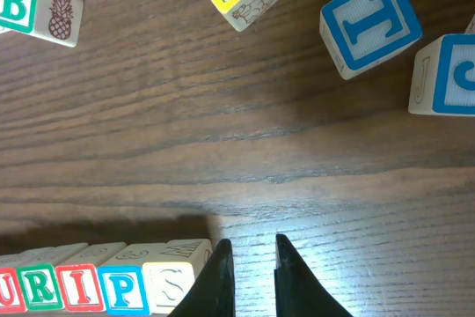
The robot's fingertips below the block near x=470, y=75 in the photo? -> Yes.
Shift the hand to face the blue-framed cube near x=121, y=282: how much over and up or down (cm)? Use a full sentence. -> In the plane perpendicular to the gripper's axis, the tool must move to align with the blue-framed cube near x=121, y=282 by 7.0 centimetres left and 6.0 centimetres down.
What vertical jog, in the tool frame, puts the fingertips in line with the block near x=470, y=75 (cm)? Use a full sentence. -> In the gripper's frame, the block near x=470, y=75 sits relative to its pointing line, up or down, at 5.5 centimetres up.
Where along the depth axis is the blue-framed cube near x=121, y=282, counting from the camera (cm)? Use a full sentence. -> The distance from the camera to the blue-framed cube near x=121, y=282 comes out to 16.0 centimetres.
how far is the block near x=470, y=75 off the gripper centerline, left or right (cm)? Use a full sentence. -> The sideways correction needed to align the end effector with the block near x=470, y=75 is 8.6 centimetres right.
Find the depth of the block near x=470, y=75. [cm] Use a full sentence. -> The z-distance from the camera to the block near x=470, y=75 is 10.8 centimetres.
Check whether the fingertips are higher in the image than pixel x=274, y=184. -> No.
